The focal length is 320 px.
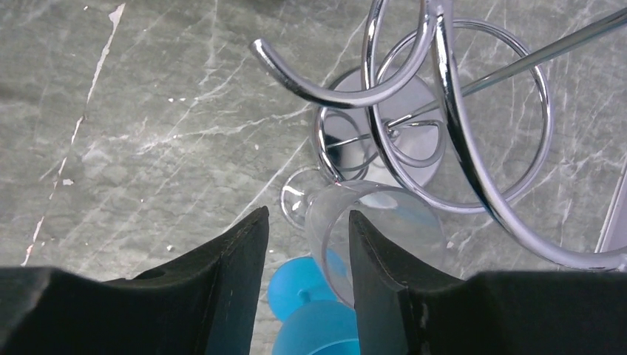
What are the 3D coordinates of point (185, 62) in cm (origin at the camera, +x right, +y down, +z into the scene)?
(-13.1, -11.1, 31.2)

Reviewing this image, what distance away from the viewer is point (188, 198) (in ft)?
1.036

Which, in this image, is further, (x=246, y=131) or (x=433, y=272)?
(x=246, y=131)

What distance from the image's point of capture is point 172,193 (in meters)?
0.313

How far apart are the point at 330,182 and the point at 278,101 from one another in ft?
0.326

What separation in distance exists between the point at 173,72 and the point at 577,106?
0.467m

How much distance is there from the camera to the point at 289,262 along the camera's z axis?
1.094ft

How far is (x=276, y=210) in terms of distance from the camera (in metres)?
0.331

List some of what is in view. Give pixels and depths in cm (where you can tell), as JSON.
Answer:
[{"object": "clear wine glass", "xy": [377, 222]}, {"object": "grey marble counter", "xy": [133, 112], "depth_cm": 30.5}, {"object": "chrome wire rack", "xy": [458, 147]}, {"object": "blue plastic goblet", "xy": [310, 310], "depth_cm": 22.3}]

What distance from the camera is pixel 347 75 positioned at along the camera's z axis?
339mm

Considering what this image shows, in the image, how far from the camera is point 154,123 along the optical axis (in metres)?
0.308

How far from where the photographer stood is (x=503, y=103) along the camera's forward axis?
37.2 cm

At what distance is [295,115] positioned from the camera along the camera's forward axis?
1.088 feet

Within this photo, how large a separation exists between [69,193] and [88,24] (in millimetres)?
159

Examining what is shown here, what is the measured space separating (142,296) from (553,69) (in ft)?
1.572

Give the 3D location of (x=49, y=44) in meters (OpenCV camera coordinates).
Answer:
(-0.247, -0.121, 0.291)

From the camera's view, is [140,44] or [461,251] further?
[461,251]

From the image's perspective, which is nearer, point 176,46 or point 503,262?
point 176,46
